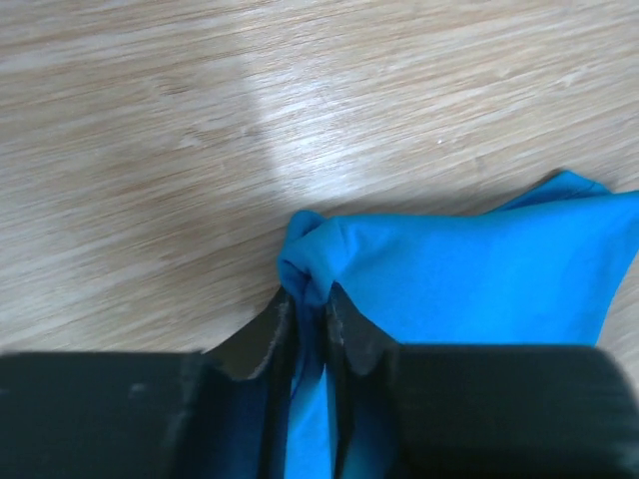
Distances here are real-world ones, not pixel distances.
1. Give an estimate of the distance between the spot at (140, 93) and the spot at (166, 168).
about 2 cm
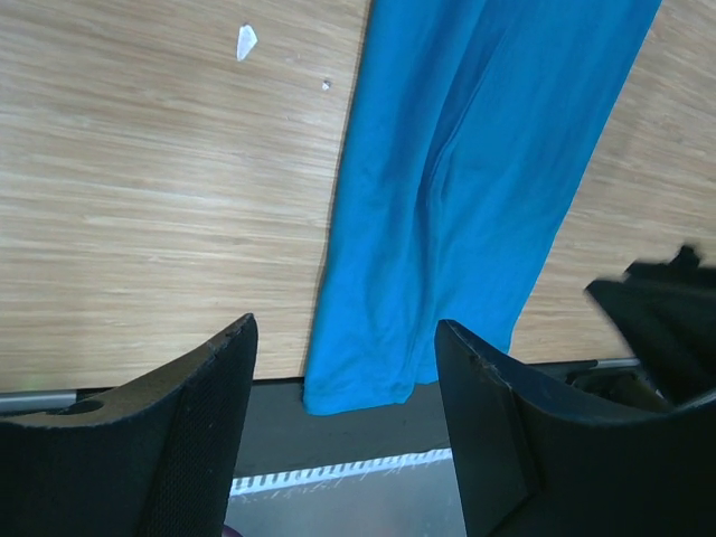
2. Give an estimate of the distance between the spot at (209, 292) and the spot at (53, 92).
about 13 cm
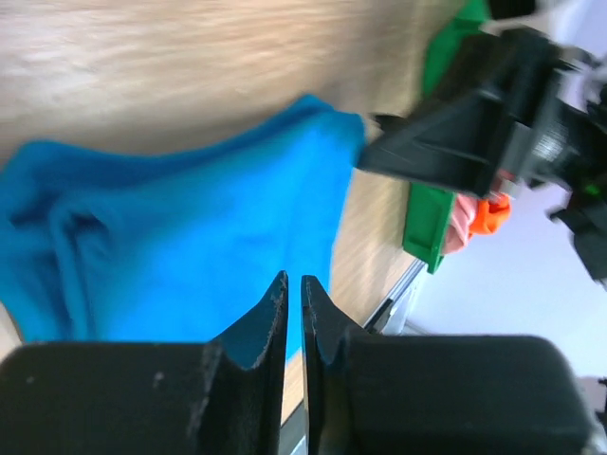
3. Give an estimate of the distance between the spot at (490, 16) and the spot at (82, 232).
about 28 cm
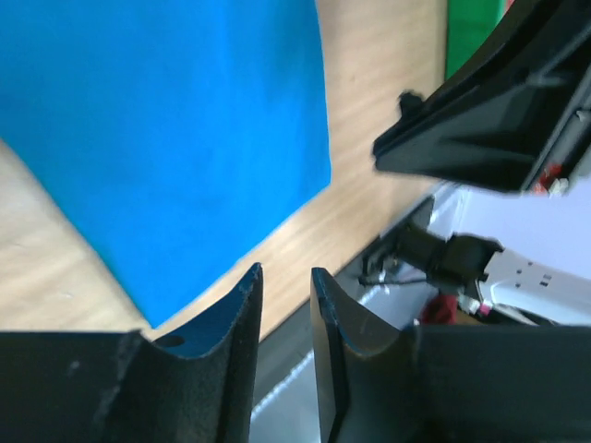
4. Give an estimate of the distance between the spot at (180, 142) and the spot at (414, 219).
about 46 cm
